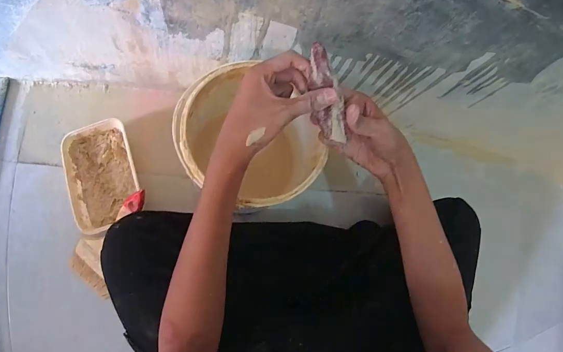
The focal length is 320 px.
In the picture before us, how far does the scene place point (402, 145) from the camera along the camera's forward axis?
13.99 inches

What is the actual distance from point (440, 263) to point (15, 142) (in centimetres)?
73.0

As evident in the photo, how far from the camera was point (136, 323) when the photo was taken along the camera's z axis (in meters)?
0.34

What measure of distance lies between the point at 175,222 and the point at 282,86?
0.20 m

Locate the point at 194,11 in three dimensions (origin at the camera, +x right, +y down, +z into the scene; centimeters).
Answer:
(-10.3, -20.0, 33.9)

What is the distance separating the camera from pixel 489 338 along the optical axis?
0.58 m

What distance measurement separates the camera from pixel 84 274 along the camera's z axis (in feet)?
1.43

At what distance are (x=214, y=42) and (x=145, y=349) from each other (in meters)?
0.42

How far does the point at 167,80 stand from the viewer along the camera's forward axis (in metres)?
0.50

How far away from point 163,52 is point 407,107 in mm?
460

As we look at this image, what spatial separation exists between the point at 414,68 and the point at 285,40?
191 millimetres

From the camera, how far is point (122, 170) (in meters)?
0.48

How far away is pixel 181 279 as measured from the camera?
0.30 metres

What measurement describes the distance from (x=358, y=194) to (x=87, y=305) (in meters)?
0.53

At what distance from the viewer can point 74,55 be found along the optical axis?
1.361ft

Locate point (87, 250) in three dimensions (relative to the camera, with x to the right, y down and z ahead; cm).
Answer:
(-30.5, 11.8, 42.7)

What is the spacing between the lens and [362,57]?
41.5cm

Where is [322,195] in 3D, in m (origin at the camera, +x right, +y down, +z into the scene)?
(0.076, 0.035, 0.579)
